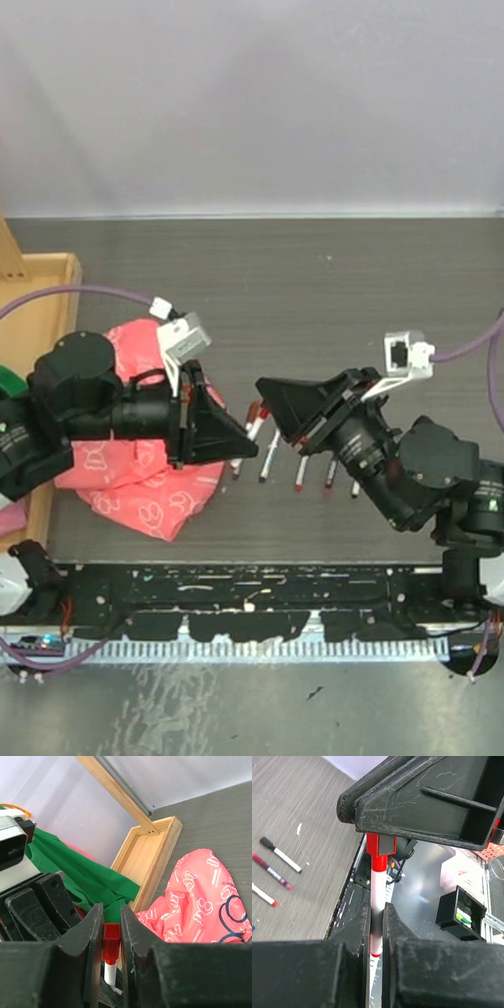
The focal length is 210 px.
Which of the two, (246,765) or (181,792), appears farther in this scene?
(181,792)

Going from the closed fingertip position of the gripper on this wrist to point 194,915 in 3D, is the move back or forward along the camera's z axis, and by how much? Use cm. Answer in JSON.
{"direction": "forward", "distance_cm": 31.7}

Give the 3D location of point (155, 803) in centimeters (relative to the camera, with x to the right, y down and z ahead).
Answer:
(13.4, -36.0, 96.3)

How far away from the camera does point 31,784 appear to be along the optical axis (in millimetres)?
682

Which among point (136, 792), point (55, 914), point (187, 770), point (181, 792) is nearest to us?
point (55, 914)

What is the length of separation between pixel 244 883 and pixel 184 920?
0.532 ft

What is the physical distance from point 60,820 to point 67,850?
7.99 inches

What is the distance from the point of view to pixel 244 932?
16.38 inches

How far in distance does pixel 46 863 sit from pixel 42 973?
1.647ft

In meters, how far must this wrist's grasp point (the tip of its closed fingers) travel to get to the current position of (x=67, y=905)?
0.062

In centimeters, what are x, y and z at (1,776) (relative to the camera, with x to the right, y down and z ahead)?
(-39.2, -33.2, 62.5)

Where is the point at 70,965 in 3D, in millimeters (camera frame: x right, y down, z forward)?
(-12, 19, 45)

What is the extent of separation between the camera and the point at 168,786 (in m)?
0.835

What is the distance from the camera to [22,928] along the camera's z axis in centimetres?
17.1

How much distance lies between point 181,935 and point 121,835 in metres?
0.590

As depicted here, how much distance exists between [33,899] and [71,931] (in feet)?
0.313

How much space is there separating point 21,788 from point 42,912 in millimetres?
656

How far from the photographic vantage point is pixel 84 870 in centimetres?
64.8

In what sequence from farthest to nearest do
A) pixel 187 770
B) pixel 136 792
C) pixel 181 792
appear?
pixel 136 792 → pixel 181 792 → pixel 187 770

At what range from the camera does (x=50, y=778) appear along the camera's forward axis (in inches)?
28.36

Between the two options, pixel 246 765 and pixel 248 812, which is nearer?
pixel 248 812

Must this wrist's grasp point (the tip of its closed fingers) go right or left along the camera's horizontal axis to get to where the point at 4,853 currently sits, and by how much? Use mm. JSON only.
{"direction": "left", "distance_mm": 89}

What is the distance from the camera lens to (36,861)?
0.465 m

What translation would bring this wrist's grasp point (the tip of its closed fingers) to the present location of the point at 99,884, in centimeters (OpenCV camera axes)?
(-7.6, -1.2, 53.2)

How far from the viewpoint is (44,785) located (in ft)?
2.330

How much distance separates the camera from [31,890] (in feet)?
0.559

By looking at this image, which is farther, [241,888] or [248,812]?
[248,812]
